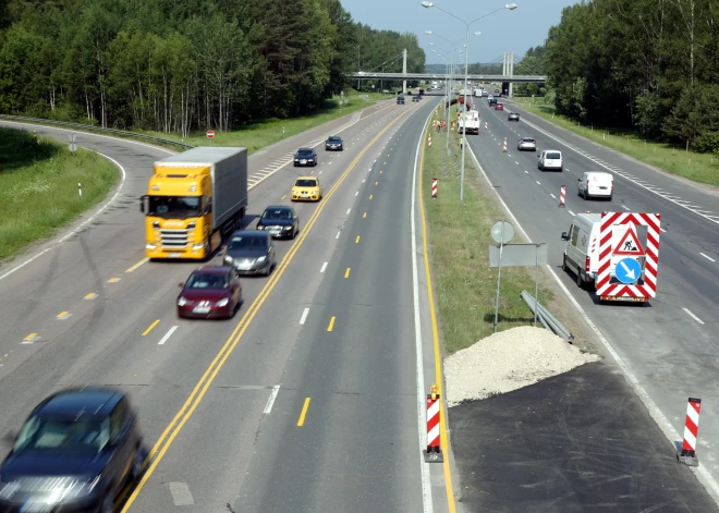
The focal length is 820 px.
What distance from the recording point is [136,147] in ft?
239

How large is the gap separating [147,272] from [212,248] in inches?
136

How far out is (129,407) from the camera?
1395 centimetres

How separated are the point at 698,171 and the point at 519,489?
55.6 meters

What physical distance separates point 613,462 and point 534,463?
1488 millimetres

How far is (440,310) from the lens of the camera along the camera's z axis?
25922 mm

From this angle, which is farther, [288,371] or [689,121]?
[689,121]

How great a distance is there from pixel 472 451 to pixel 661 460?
11.5ft

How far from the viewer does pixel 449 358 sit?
2119 cm

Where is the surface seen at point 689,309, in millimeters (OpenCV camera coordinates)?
(10760, 1743, 26828)

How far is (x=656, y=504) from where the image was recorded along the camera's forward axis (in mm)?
13484

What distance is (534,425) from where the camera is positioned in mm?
16906

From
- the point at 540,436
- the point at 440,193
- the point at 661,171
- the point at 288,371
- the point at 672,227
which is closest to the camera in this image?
the point at 540,436

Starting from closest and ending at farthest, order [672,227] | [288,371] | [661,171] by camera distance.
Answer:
[288,371], [672,227], [661,171]

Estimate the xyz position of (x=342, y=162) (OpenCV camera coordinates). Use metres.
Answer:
(-1.41, -7.82, 68.56)

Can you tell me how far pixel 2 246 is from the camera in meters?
33.2

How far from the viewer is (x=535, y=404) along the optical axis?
59.4ft

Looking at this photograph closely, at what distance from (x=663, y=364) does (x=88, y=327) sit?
51.4 feet

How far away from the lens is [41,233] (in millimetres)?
36594

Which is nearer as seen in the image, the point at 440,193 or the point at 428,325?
the point at 428,325

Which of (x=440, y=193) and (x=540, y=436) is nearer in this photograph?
(x=540, y=436)

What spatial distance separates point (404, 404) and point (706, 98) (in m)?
67.3

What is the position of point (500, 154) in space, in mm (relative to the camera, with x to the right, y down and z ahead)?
(13124, -9526, 76438)
